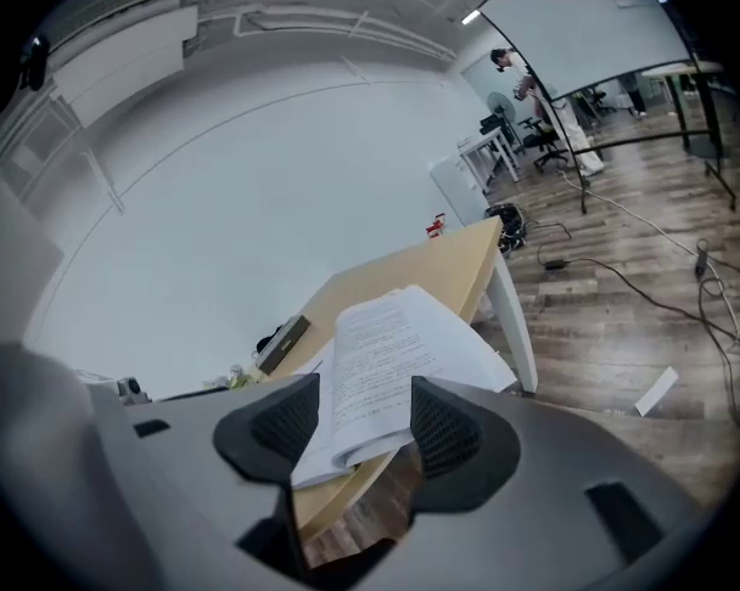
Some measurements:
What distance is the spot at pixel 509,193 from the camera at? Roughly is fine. 1.9 metres
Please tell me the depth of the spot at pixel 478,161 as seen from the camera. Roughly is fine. 2.5 metres
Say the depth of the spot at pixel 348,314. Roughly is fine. 0.3 metres
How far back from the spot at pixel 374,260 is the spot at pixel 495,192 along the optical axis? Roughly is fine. 1.5 metres
